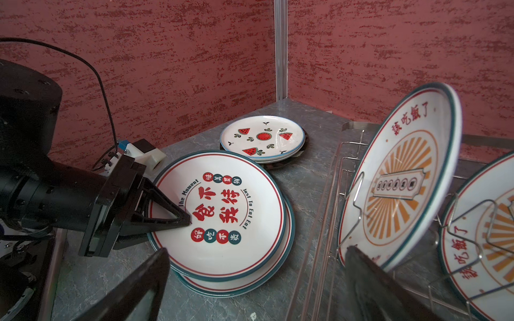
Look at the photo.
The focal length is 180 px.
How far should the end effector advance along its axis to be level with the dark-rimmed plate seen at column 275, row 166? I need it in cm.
roughly 26.7 centimetres

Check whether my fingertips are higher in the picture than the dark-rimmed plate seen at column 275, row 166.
no

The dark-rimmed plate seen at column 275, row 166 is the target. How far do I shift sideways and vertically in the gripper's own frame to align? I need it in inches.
1.9 inches to the right; 4.0 inches down

